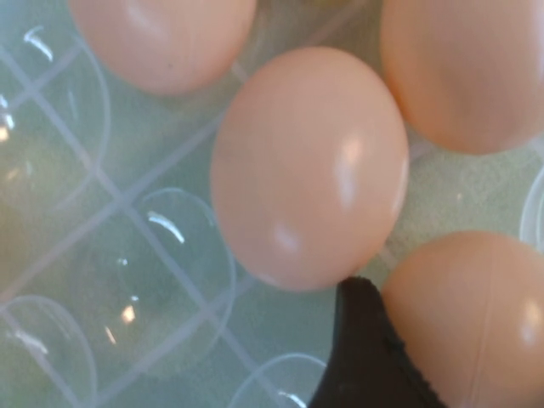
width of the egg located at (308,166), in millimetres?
Looks like 43 mm.
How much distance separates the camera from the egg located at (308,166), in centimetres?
10.5 cm.
